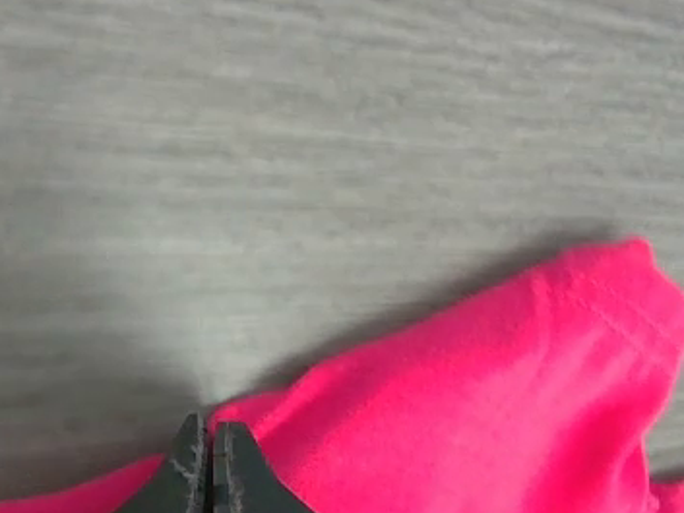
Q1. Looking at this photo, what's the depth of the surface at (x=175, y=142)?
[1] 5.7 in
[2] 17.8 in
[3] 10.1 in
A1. 1

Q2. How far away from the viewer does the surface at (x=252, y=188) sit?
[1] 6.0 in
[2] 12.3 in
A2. 1

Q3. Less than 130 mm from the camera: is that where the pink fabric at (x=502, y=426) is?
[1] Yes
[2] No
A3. 2

